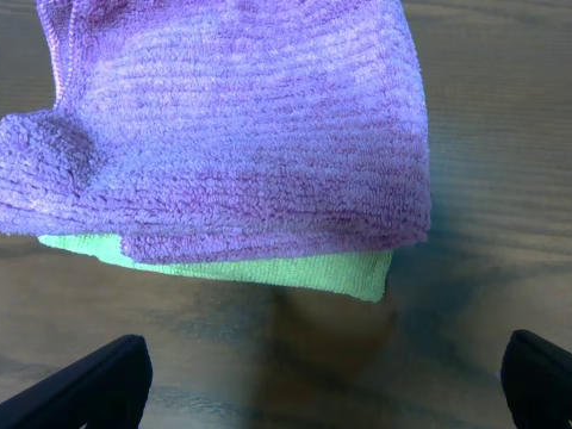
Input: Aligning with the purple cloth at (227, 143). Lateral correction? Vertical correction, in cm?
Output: 3.5 to the left / 3.1 up
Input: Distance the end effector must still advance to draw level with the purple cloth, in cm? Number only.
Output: 7.7
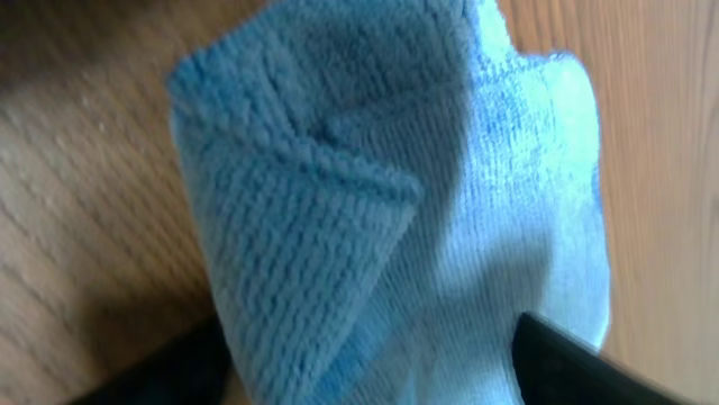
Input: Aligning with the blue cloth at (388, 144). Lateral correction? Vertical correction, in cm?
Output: 0.7 to the right / 4.7 up
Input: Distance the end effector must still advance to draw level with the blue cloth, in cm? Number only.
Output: 1.2
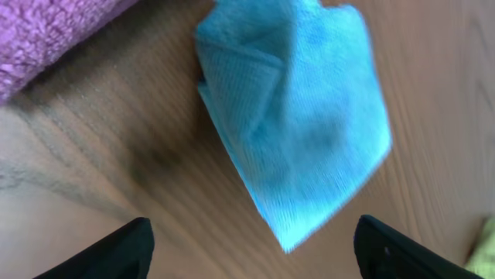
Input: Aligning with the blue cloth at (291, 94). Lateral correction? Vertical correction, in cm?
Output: 2.6 to the right / 3.1 up
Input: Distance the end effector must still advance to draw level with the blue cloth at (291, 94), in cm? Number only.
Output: 7.4
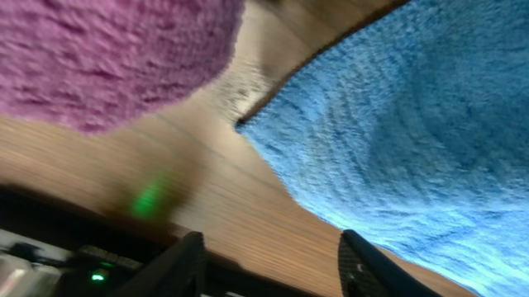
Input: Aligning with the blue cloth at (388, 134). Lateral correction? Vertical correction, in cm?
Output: 5.0 to the right / 3.0 up
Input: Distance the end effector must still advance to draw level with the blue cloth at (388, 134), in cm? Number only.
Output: 2.8
